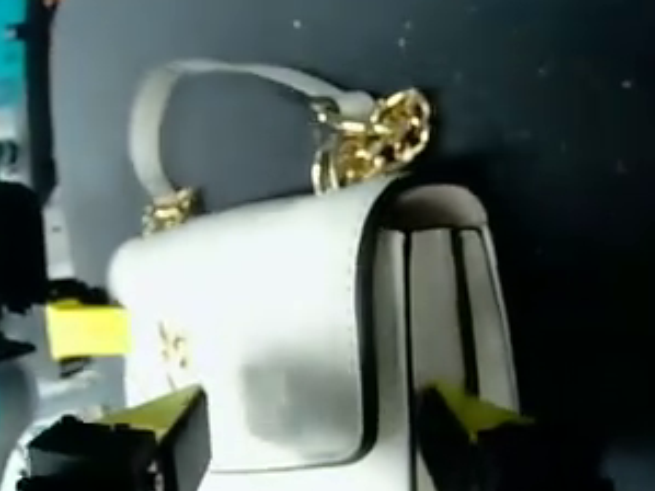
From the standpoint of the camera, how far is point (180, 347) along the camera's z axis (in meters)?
0.159

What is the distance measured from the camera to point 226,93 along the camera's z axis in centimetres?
19.8

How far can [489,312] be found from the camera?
4.08 inches

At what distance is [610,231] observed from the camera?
3.44 inches

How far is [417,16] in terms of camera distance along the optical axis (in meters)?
0.115

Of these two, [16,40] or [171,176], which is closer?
[171,176]

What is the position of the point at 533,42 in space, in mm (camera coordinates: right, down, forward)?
(48, -46, 92)

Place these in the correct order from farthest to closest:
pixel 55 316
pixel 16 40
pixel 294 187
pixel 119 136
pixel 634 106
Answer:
1. pixel 16 40
2. pixel 119 136
3. pixel 55 316
4. pixel 294 187
5. pixel 634 106

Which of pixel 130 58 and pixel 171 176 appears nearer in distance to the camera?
pixel 171 176

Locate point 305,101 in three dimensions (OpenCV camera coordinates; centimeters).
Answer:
(-0.8, -5.0, 15.6)

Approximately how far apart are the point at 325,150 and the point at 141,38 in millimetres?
215

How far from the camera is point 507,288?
0.361ft

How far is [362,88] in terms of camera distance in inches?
5.34

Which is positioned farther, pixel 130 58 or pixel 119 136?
pixel 119 136

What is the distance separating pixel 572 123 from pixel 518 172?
18 mm

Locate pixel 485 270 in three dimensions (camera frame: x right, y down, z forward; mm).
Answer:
(37, 6, 104)

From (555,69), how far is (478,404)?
0.074 m

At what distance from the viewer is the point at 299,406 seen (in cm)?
10.9

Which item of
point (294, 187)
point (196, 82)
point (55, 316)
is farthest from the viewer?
point (196, 82)

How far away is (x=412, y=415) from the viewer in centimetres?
9.6

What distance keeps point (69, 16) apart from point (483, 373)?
2.089 feet

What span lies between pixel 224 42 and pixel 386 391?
0.546ft
